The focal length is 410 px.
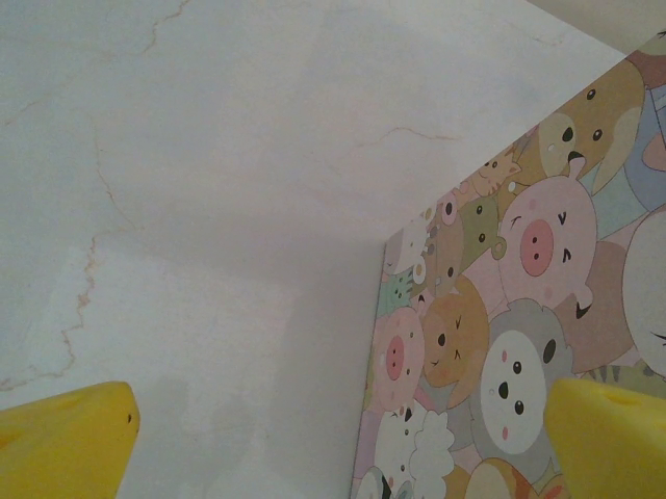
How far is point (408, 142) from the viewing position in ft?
1.263

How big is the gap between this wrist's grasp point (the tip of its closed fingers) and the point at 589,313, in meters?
0.092

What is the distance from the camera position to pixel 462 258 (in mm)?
215

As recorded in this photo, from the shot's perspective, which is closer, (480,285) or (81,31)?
(480,285)

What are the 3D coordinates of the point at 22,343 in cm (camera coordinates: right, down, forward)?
(-17.6, 5.4, 22.9)

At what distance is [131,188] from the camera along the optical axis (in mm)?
279

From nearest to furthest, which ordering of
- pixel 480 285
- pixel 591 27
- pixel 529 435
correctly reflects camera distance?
pixel 529 435 < pixel 480 285 < pixel 591 27

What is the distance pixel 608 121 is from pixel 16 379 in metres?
0.306

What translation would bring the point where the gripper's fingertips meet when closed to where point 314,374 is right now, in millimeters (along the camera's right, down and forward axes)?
(-15, 52, 190)

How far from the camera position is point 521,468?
0.468 feet

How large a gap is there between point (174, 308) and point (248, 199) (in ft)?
0.314

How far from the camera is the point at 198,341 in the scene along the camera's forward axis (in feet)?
0.861

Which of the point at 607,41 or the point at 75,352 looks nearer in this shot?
the point at 75,352

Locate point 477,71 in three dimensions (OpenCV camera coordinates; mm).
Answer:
(162, -200, 458)

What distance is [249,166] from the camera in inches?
12.44

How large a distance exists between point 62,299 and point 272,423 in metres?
0.149

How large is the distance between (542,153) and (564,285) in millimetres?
62

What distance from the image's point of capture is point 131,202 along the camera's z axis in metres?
0.276

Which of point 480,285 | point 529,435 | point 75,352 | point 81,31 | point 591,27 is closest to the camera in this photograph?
point 529,435

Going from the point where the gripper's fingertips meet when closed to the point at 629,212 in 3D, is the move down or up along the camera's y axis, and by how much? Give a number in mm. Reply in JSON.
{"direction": "up", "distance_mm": 46}

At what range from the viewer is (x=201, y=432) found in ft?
0.809

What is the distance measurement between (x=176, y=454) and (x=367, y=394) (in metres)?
0.127

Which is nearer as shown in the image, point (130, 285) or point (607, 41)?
point (130, 285)

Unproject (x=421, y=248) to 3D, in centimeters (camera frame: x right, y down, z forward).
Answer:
(5.7, 0.0, 26.6)

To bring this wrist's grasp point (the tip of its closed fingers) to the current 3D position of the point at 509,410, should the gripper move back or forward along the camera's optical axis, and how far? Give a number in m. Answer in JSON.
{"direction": "forward", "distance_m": 0.062}

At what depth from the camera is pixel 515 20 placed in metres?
0.521

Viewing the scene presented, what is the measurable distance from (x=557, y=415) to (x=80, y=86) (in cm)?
33.9
